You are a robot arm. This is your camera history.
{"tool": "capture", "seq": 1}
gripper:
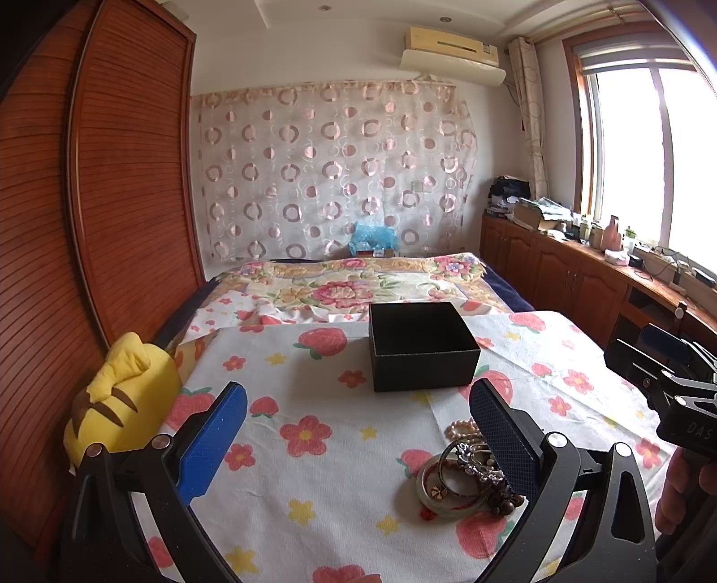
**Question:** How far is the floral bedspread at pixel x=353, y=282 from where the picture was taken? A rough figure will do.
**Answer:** 1.4 m

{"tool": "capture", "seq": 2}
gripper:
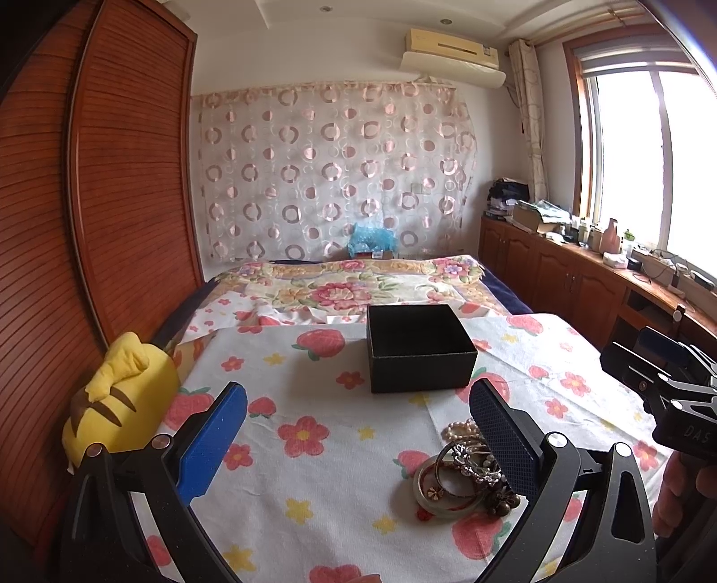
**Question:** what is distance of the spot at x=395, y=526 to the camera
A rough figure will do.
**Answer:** 0.2 m

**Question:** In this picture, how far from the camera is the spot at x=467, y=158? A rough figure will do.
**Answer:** 1.9 m

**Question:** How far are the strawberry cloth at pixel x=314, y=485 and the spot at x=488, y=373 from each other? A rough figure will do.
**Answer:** 0.3 m

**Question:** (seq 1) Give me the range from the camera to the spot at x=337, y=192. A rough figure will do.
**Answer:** 2.0 m

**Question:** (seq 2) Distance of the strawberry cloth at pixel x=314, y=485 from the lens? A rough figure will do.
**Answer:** 0.2 m

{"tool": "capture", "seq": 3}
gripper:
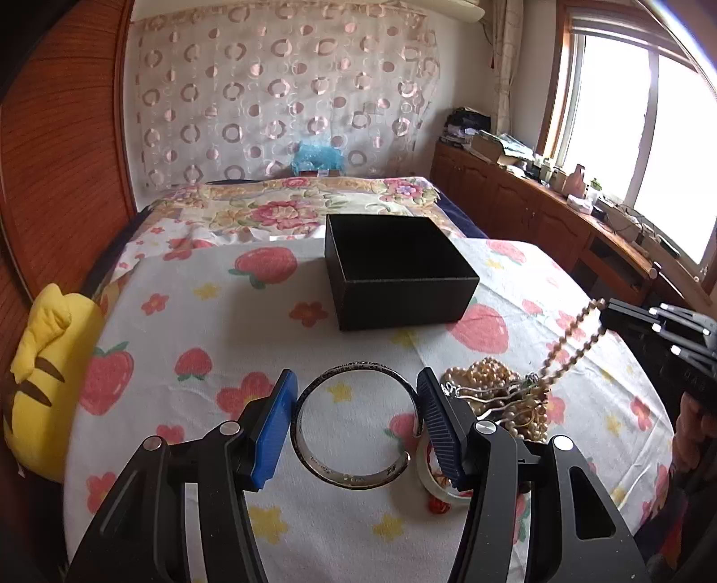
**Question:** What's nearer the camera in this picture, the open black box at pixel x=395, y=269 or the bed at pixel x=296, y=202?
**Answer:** the open black box

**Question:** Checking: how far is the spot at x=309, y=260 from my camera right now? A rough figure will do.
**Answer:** 0.3 m

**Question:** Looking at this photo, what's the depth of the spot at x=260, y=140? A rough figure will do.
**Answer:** 1.6 m

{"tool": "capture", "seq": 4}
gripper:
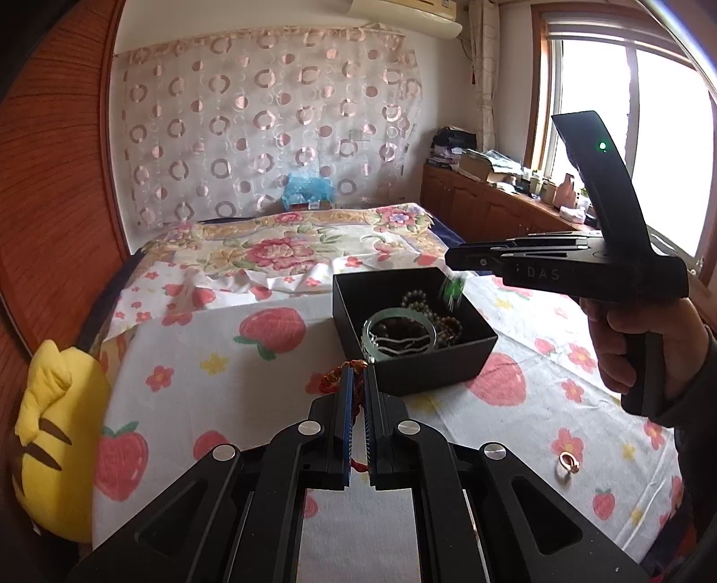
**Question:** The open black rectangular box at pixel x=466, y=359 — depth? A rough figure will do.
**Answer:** 0.2 m

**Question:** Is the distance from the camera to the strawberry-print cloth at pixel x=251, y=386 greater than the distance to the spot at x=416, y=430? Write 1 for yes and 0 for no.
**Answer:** 1

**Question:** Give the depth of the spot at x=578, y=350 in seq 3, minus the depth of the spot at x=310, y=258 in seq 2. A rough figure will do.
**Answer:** -2.0 m

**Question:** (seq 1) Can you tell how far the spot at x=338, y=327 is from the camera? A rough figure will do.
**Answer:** 0.5 m

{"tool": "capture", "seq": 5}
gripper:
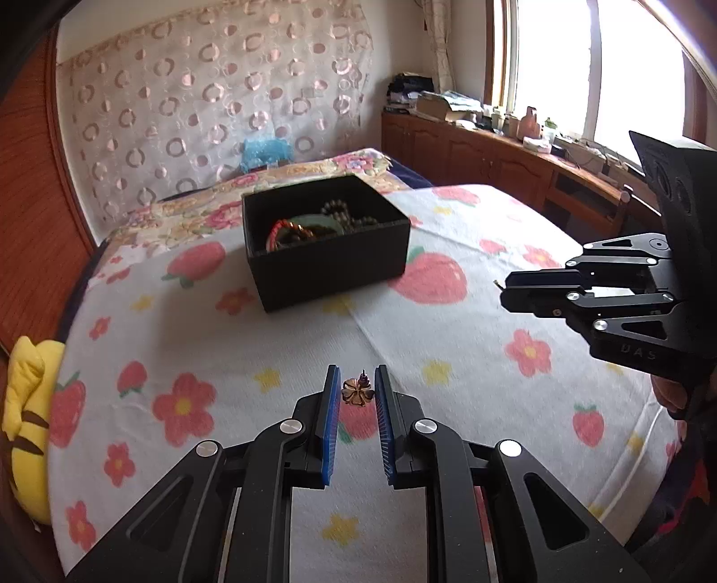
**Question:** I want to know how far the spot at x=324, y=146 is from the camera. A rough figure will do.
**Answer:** 1.9 m

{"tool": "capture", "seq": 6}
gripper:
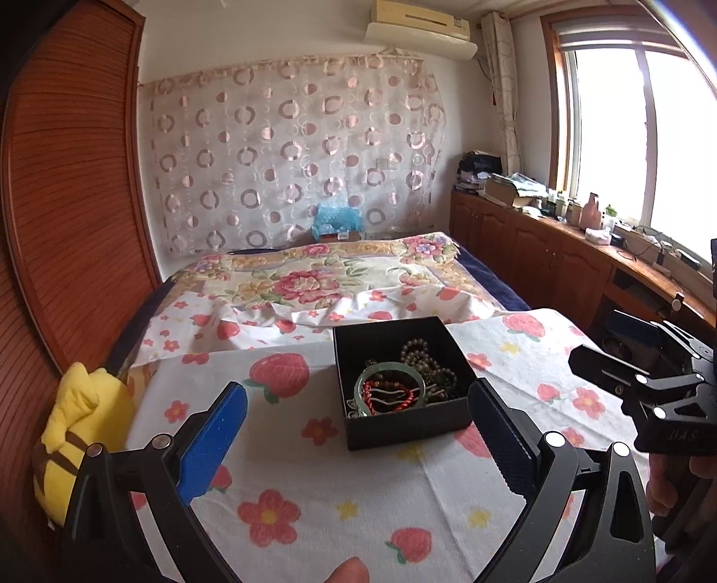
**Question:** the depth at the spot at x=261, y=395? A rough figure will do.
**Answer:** 0.3 m

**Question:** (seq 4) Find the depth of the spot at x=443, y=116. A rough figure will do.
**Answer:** 1.9 m

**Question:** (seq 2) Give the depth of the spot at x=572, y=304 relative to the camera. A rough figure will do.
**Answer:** 1.2 m

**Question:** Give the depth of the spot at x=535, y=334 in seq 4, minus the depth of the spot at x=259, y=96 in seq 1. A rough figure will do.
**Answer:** -1.3 m

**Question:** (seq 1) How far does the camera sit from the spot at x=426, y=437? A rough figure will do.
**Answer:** 0.3 m

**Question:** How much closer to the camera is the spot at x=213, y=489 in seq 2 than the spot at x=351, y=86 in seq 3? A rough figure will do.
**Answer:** 1.3 m

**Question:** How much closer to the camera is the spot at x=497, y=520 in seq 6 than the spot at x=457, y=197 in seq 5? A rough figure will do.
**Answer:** 0.2 m

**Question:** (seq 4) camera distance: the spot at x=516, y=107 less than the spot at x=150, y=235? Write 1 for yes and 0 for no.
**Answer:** 1

